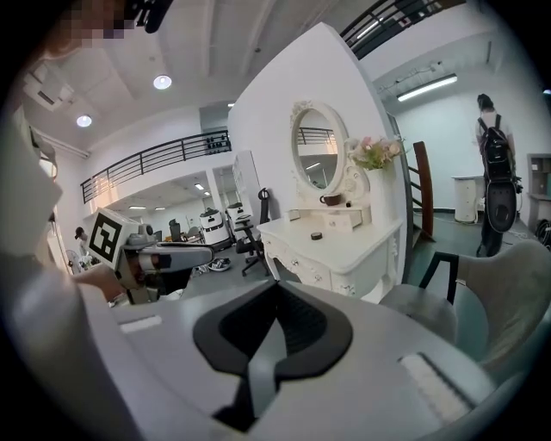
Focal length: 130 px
Q: Q: distance between the surface at x=236, y=282 and the surface at x=180, y=182 in m?
A: 3.64 meters.
Q: Tell me the distance from the viewpoint to the surface at x=158, y=221. Give it in m.
A: 4.18 meters.
Q: What's farther from the viewpoint: the surface at x=374, y=192 or the surface at x=160, y=222?
A: The surface at x=160, y=222.
